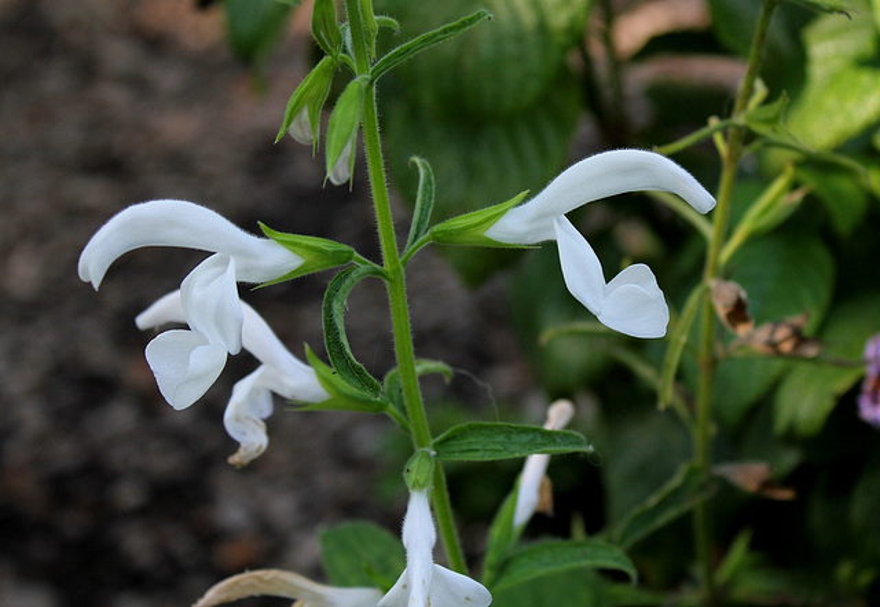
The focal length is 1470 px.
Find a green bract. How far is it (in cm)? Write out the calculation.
Position in the image: (344, 132)
Edge pixels: (334, 185), (356, 79)
Apparent size = √((356 − 334)² + (185 − 79)²) = 108 px
True size ≈ 1.8 cm
Distance from the camera = focal length × true size ÷ apparent size = 1470 × 1.8 ÷ 108 = 24.5 cm
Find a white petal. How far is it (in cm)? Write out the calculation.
Position in the image: (593, 189)
Edge pixels: (486, 233), (684, 169)
Apparent size = √((684 − 486)² + (233 − 169)²) = 208 px
True size ≈ 3.7 cm
Distance from the camera = focal length × true size ÷ apparent size = 1470 × 3.7 ÷ 208 = 26.1 cm
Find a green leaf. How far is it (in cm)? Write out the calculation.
Position in the image: (505, 442)
Edge pixels: (433, 442), (586, 441)
Apparent size = √((586 − 433)² + (442 − 441)²) = 153 px
True size ≈ 2.8 cm
Distance from the camera = focal length × true size ÷ apparent size = 1470 × 2.8 ÷ 153 = 26.9 cm
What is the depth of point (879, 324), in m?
0.38
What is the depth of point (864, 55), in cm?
38.2
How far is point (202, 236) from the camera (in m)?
0.26
